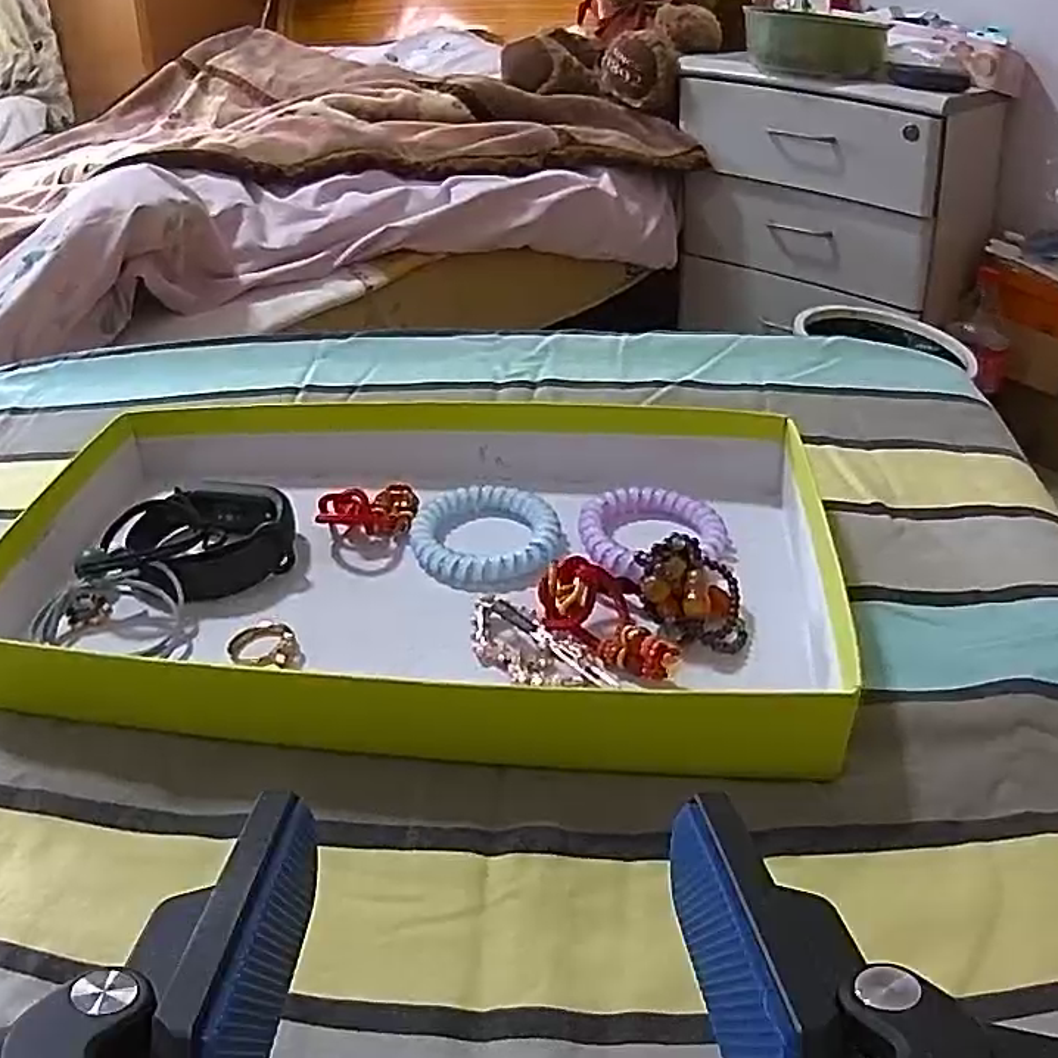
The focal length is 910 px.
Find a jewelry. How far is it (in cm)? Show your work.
Location: (481, 501)
Endpoints: (410, 538), (565, 538)
Size in the image = 565 − 410 = 155 px
Physical size ≈ 5.4 cm
Distance = focal length × physical size / size in the image = 910 × 5.4 / 155 = 31.7 cm
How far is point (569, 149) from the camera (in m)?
1.124
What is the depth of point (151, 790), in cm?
24.5
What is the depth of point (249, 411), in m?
0.364
